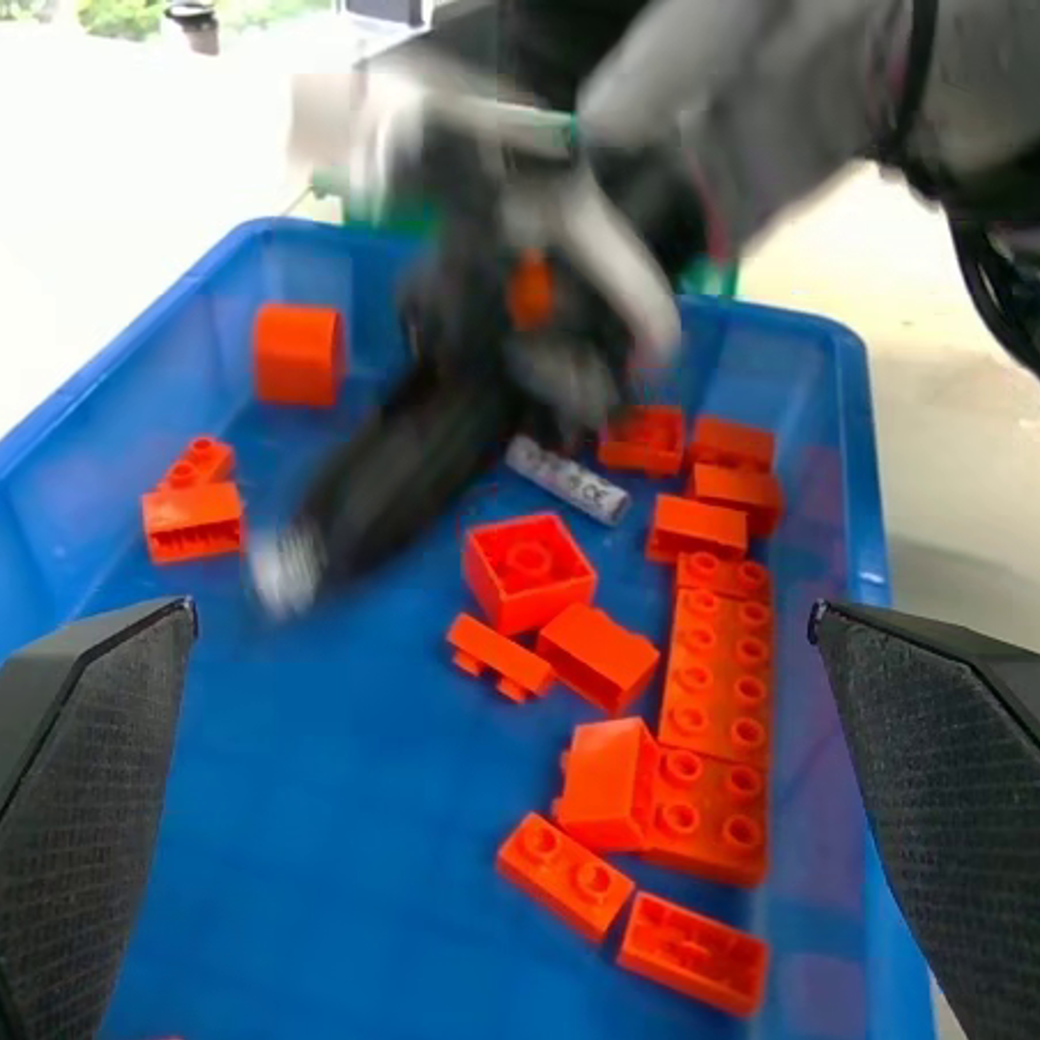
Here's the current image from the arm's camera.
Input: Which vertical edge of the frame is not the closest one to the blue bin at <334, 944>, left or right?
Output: right
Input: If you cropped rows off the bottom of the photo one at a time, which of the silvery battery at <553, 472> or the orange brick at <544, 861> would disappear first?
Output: the orange brick
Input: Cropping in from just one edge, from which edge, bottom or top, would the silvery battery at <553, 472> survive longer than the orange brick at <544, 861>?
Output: bottom
